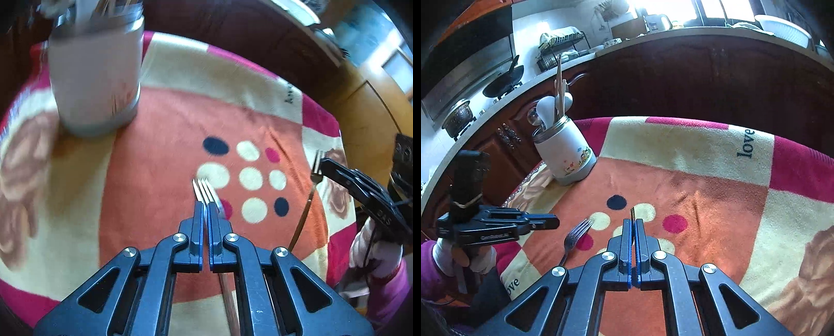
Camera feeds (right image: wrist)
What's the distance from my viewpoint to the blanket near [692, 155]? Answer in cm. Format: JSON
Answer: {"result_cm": 24.6}
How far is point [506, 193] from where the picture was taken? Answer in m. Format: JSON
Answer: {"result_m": 0.701}
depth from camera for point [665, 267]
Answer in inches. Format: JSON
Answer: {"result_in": 2.8}
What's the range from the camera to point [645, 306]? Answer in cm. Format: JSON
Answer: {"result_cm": 14.1}
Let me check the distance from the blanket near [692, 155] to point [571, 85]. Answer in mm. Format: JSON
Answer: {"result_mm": 951}
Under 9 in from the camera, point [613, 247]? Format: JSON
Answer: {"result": true}
